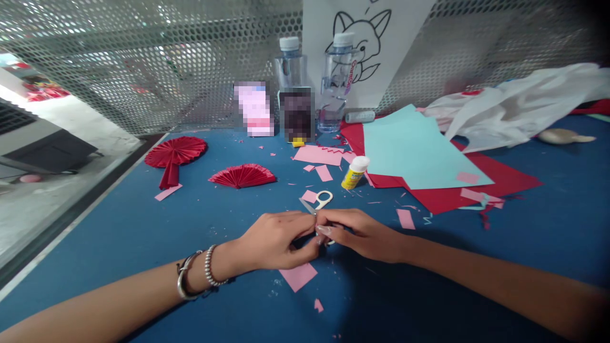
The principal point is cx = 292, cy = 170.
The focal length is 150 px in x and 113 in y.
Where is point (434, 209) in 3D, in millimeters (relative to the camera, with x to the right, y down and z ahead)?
(228, 82, 239)

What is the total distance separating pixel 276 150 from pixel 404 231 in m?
0.321

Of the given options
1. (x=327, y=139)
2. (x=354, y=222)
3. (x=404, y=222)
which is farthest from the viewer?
(x=327, y=139)

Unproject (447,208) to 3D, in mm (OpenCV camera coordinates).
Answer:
(249, 79, 240)

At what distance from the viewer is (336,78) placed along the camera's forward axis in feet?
1.089

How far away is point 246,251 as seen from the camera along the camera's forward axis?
0.584 feet

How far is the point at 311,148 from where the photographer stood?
0.374 meters

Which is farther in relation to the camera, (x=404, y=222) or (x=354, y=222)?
(x=404, y=222)

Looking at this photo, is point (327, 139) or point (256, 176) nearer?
point (256, 176)

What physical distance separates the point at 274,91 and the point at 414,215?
0.430 metres

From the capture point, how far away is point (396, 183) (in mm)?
276

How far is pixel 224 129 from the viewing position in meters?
0.479

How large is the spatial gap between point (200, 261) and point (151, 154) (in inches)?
15.17

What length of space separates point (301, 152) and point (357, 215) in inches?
9.16

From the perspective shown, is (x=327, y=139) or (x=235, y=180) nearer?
(x=235, y=180)

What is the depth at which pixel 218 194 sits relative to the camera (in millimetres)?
295

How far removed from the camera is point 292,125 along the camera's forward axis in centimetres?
35.6

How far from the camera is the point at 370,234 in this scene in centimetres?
16.1

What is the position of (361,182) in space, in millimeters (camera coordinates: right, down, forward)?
(134, 29, 289)

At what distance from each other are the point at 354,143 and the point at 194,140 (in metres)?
0.429

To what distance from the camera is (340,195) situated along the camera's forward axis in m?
0.273

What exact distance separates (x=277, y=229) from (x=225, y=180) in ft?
0.609

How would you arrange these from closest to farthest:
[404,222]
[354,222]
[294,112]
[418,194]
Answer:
[354,222], [404,222], [418,194], [294,112]
